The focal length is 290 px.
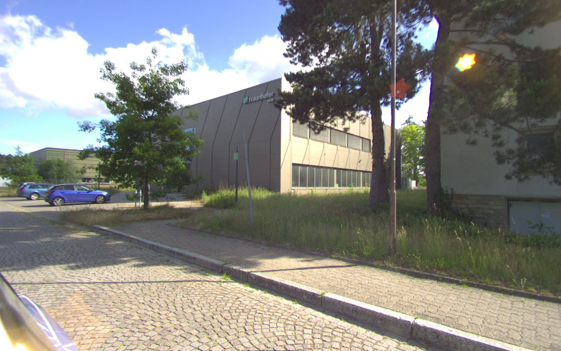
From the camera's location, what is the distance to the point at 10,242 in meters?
7.39

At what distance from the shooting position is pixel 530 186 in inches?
543

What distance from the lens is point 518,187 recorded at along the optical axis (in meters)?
14.1

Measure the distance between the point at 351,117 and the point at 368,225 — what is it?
12.0 feet

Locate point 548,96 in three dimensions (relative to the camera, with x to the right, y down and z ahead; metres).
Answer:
(6.69, -1.87, 7.15)

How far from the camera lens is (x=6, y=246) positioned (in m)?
6.86

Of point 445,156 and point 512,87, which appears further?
point 445,156

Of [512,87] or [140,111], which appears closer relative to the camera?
[512,87]

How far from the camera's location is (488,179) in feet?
48.8

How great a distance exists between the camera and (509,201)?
14541 millimetres

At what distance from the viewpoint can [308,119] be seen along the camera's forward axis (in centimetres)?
1145

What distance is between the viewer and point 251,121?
87.2 ft

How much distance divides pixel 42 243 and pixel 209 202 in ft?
38.5

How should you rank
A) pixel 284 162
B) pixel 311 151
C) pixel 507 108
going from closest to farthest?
pixel 507 108
pixel 284 162
pixel 311 151

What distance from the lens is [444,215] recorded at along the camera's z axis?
13184 mm

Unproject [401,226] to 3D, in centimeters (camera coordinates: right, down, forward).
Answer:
(371, 149, 860)

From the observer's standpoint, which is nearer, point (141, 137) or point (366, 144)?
point (141, 137)

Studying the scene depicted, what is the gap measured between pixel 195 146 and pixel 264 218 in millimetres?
7409

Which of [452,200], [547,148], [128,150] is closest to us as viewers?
[547,148]

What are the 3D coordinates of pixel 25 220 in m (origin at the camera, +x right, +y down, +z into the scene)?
(-10.64, 1.91, 12.36)

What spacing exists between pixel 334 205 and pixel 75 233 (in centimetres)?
1175

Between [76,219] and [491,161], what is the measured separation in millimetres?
19403

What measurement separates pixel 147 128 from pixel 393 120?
1035cm
